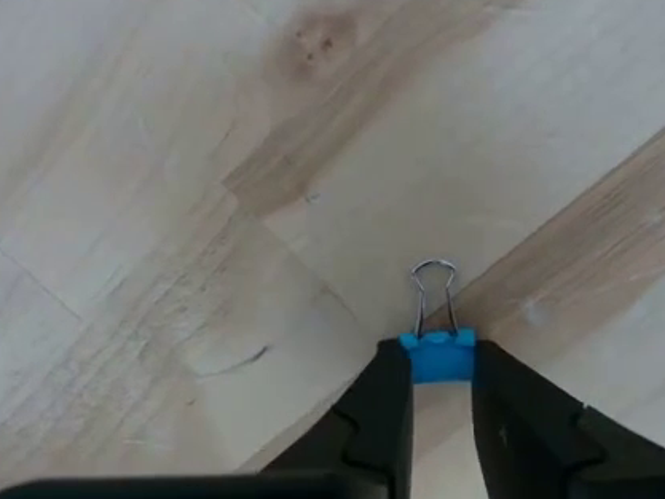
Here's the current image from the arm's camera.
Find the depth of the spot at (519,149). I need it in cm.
8.8 cm.
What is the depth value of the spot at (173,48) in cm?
9.0 cm.
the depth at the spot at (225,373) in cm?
10.7 cm.
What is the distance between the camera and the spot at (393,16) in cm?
8.4 cm.
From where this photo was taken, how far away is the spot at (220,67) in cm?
9.0 cm.
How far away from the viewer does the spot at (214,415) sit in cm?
11.0 cm.
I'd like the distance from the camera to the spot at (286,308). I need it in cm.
10.1 cm.
